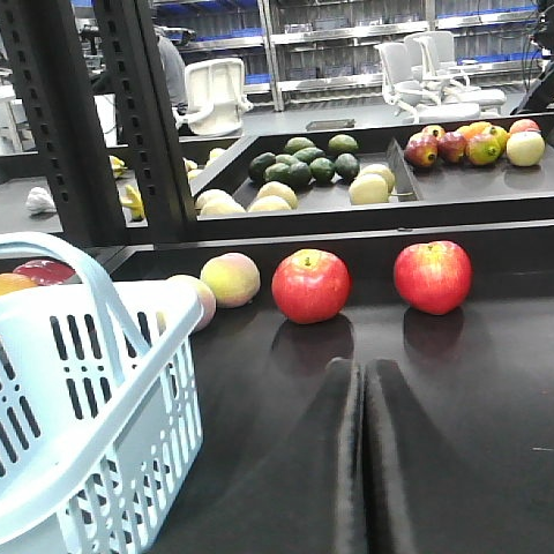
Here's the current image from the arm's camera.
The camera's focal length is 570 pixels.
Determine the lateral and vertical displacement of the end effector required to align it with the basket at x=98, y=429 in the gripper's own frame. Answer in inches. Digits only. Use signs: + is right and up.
[-5.7, -5.3]

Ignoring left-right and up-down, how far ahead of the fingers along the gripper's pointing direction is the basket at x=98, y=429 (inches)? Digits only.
6.6

